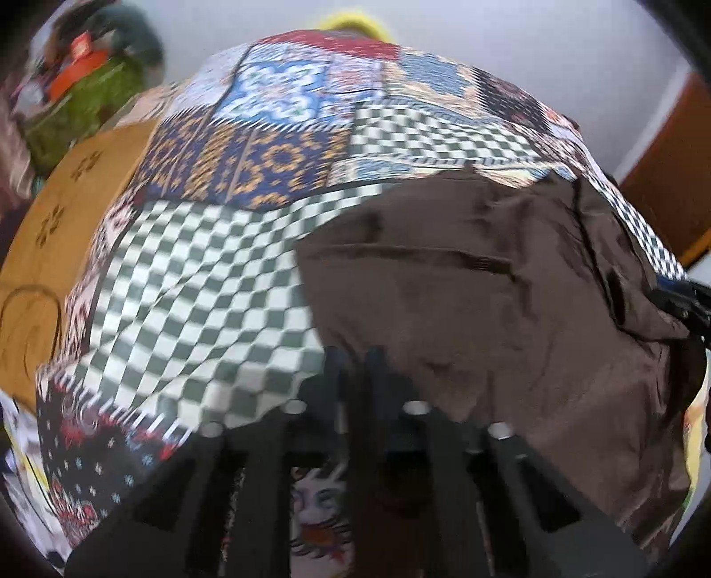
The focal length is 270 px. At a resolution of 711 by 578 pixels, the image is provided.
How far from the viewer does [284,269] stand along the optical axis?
18.1 cm

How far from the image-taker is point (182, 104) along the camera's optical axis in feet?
0.858

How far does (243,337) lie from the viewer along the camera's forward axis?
0.152 metres

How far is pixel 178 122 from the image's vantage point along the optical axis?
246 millimetres

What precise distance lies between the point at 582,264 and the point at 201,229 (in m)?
0.296

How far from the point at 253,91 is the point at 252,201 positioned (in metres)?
0.192

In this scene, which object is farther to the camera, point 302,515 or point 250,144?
point 250,144

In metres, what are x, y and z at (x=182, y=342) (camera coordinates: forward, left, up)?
(0.151, 0.115, -0.036)

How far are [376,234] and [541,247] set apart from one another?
10.4cm

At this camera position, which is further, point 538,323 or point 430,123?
point 430,123

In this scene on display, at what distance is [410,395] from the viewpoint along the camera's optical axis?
8.8cm

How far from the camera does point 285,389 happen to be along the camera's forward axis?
125 millimetres

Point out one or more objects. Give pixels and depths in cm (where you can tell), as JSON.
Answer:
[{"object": "patchwork bedspread", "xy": [191, 285], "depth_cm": 17.8}, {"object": "wooden door", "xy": [667, 178]}, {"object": "dark brown garment", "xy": [480, 303], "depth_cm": 12.8}, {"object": "wooden board", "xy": [58, 209]}]

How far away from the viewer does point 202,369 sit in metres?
0.128

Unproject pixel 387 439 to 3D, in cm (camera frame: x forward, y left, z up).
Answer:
(6.9, -0.9, -4.3)

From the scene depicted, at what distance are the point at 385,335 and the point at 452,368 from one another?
0.118 feet

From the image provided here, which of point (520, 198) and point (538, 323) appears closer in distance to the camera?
point (538, 323)

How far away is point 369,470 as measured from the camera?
0.090 metres
